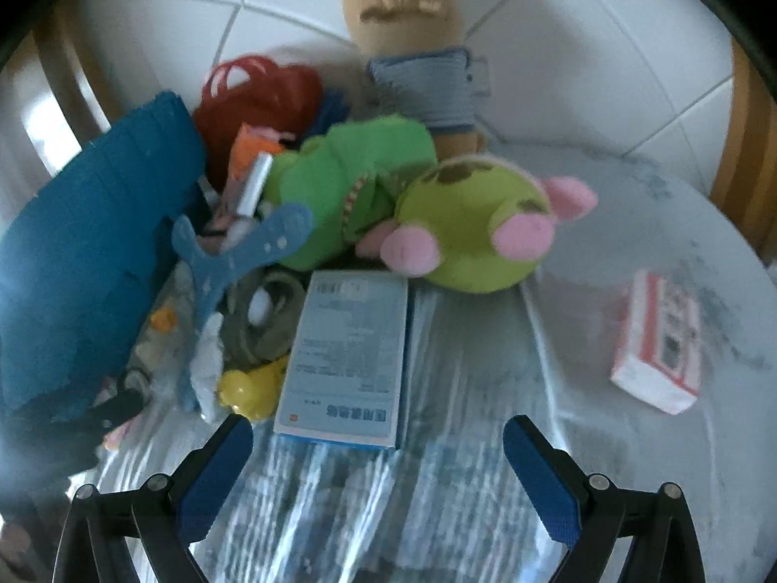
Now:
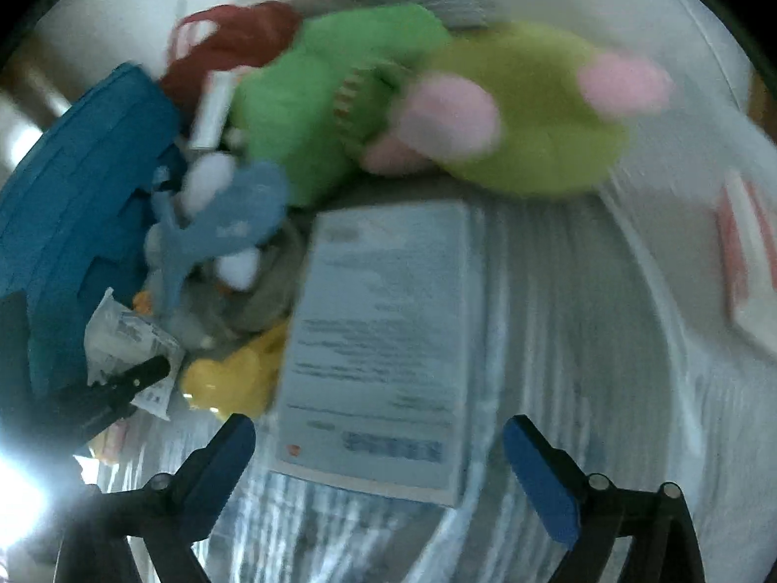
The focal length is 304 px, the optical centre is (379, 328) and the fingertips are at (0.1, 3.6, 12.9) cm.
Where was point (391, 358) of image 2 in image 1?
[358, 363]
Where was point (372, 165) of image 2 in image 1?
[358, 251]
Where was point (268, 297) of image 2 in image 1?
[277, 335]
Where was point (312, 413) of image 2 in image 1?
[306, 394]
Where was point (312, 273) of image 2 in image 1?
[309, 309]
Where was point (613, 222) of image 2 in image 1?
[525, 309]
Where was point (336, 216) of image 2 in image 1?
[327, 274]
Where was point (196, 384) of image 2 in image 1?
[229, 387]
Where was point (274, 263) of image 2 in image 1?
[282, 308]
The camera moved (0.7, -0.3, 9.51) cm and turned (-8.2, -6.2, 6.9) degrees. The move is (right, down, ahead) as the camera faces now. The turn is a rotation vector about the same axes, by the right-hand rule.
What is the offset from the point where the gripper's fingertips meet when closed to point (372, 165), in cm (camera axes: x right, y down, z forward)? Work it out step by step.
Match in image 1: (358, 251)
Lens distortion: too large to triangulate
Estimated depth ~ 19.9 cm
Right of the camera ~ -0.5 cm
Down from the camera ~ -11.9 cm
Offset = (right, down, depth) - fingertips = (-0.5, -11.9, 19.9) - (0.1, 3.6, 12.9) = (-0.6, -15.5, 7.0) cm
Is that point where the fingertips would close? no
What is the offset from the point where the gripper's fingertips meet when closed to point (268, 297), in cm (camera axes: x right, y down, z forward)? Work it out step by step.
Match in image 1: (277, 335)
Lens distortion: small
Corrected for the turn = (277, 335) rotated by (8.2, 6.2, -6.9) degrees = (311, 302)
Disparity in x = 311 - 268 = 43 px
Pixels from centre = 311 - 379 = -68 px
Depth = (focal length * move right - pixels from centre * move ahead) / disparity = (304 * 0.7 - (-68) * 9.51) / 43 = (212.8 - (-646.68)) / 43 = 859.48 / 43 = 20.0 cm
Right of the camera ~ -7.7 cm
Down from the camera ~ -2.2 cm
Offset = (right, down, depth) - fingertips = (-7.7, -2.2, 20.0) - (0.1, 3.6, 12.9) = (-7.8, -5.8, 7.1) cm
Is that point where the fingertips would close? no
